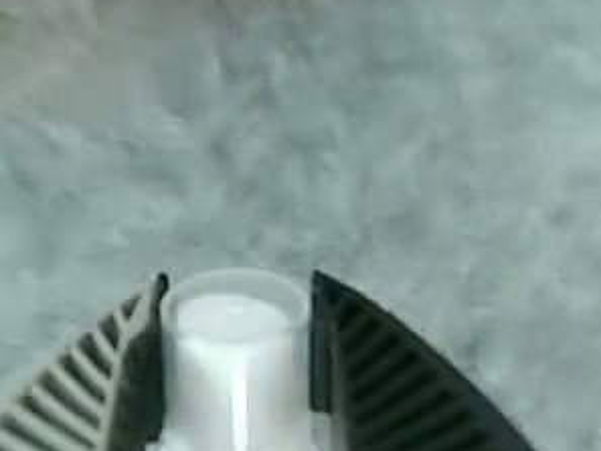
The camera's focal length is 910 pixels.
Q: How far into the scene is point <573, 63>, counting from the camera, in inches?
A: Approximately 9.6 inches.
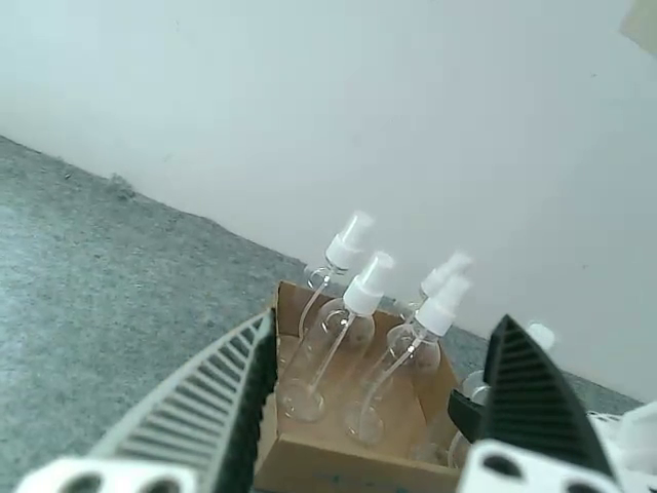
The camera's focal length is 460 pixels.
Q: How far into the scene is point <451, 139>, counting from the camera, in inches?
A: Approximately 18.7 inches.
